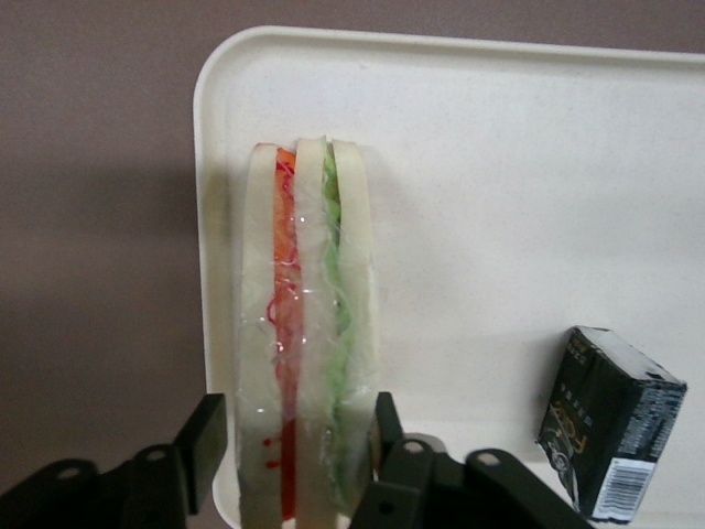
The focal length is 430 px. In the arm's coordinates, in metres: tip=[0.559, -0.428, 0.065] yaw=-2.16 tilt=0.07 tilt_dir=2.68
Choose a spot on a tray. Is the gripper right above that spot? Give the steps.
Tray: at (537, 184)
Where the gripper would land: (324, 407)
Gap right in the image ≈ 0.100 m
Gap up in the image ≈ 0.080 m
Image right, in the arm's axes = (cos(yaw), sin(yaw)) = (cos(-2.16), sin(-2.16)) = (-0.556, -0.831)
Image up, in the arm's axes = (-sin(yaw), cos(yaw)) = (0.831, -0.556)
Move = gap right × image right + gap up × image up = 0.100 × (-0.556, -0.831) + 0.080 × (0.831, -0.556) = (0.011, -0.128) m
Target = tip + move = (0.559, -0.428) + (0.011, -0.128) = (0.570, -0.556) m
Distance to move = √(0.011² + (-0.128)²) = 0.128 m
Lined up (within 0.02 m)? 0.128 ≥ 0.02, so no
